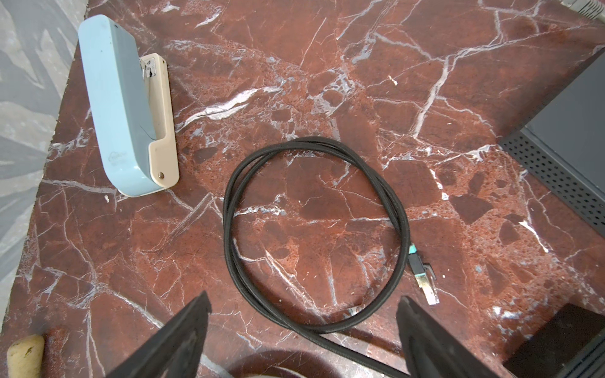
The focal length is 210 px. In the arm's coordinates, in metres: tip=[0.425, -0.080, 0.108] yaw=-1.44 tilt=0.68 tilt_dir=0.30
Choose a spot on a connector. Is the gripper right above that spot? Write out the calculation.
Connector: at (425, 281)
Where the gripper would land: (314, 273)
Offset right in the image ≈ 0.087 m
Offset up in the image ≈ -0.002 m
Image right, in the arm's axes = (cos(yaw), sin(yaw)) = (cos(-1.44), sin(-1.44)) = (0.130, -0.991)
Image up, in the arm's axes = (-sin(yaw), cos(yaw)) = (0.991, 0.130)
Move = offset right × image right + offset up × image up = 0.087 × (0.130, -0.991) + (-0.002) × (0.991, 0.130) = (0.009, -0.086) m
New position = tip + move = (0.425, -0.080) + (0.009, -0.086) = (0.434, -0.166) m
Distance to move = √(0.009² + (-0.086)²) = 0.086 m
Lined up (within 0.02 m)? 0.086 ≥ 0.02, so no
